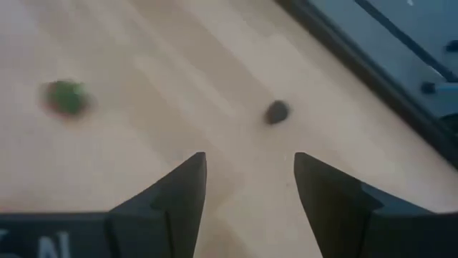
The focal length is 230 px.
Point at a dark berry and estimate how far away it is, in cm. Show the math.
Location: (277, 111)
Edges: (267, 122), (285, 103)
Size in pixels = √((285 - 267)² + (122 - 103)²) = 26 px
Actual size ≈ 3.2 cm
Depth = focal length × actual size / size in pixels = 230 × 3.2 / 26 = 28.3 cm
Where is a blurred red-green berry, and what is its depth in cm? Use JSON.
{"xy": [66, 97], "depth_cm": 20.9}
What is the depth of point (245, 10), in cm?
29.3
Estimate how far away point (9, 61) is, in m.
0.22
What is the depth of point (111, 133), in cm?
22.7
